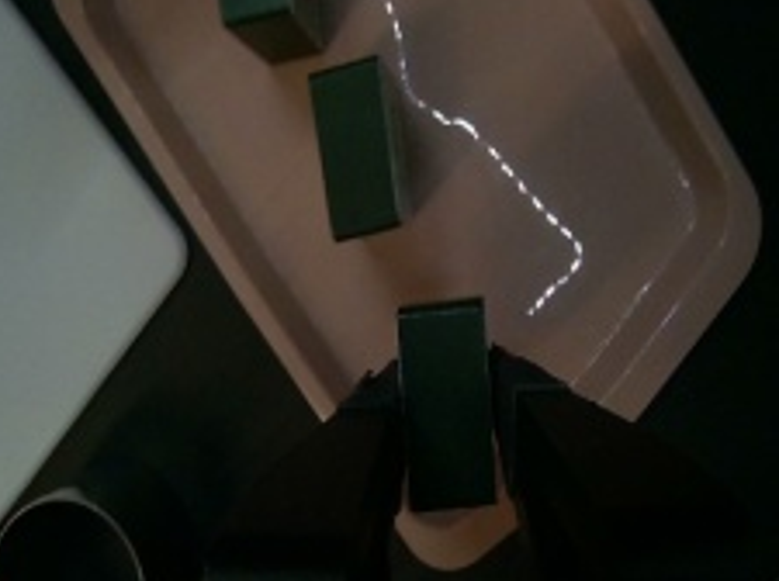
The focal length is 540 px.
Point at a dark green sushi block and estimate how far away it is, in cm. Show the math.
Location: (441, 361)
Edge pixels: (404, 409), (491, 402)
Span in pixels = √((491 − 404)² + (409 − 402)²) = 87 px
Actual span ≈ 1.9 cm
Distance from the camera = focal length × actual span / span in pixels = 540 × 1.9 / 87 = 11.8 cm
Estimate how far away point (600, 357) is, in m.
0.19
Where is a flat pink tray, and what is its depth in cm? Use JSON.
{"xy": [635, 119], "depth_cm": 18.5}
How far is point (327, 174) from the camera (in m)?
0.15
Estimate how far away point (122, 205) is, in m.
0.19
